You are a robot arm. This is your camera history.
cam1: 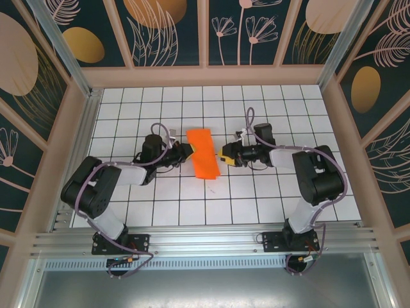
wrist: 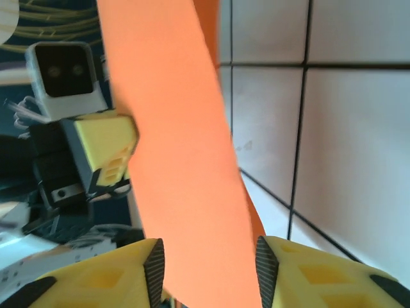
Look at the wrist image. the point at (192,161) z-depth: 129 mm
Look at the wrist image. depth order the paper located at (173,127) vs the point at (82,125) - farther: The point at (82,125)
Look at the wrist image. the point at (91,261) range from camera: 72 mm
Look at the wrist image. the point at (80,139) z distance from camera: 164 mm
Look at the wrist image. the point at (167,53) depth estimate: 123 mm
